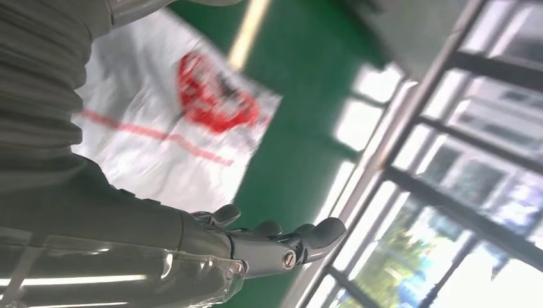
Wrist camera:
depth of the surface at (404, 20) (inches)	18.0
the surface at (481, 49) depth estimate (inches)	106.8
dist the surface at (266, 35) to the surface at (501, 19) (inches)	135.6
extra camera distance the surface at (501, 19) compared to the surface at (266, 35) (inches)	91.2
